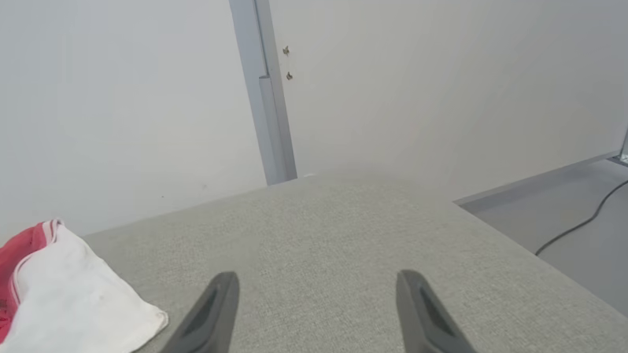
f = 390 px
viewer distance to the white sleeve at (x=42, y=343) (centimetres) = 22.7
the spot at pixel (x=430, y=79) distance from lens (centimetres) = 80.5
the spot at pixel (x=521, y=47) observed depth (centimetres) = 85.3
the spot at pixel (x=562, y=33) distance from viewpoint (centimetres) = 87.3
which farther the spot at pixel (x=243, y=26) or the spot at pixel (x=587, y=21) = spot at pixel (x=587, y=21)
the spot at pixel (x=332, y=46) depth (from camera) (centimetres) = 70.5
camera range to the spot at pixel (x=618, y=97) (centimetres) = 100.8
